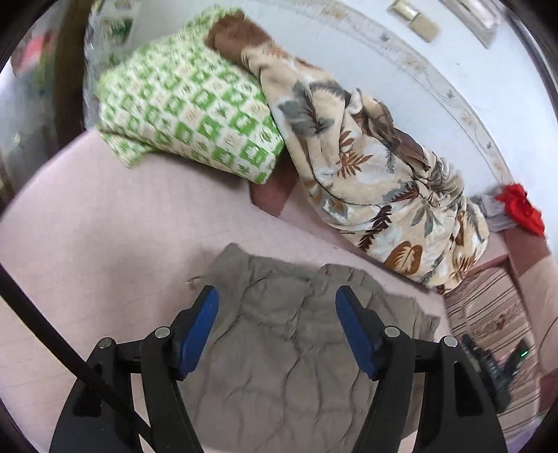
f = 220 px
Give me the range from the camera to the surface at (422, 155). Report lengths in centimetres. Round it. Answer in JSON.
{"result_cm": 50}

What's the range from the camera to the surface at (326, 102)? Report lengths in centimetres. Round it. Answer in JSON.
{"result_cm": 44}

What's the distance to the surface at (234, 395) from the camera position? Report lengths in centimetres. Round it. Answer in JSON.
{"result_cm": 23}

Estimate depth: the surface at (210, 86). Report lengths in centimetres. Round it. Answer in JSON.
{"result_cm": 33}

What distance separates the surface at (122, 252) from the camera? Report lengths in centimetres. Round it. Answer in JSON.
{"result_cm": 30}

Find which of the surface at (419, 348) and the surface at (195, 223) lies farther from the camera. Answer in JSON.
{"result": "surface at (195, 223)"}

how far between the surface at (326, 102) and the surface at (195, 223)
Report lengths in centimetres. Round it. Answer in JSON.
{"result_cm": 41}

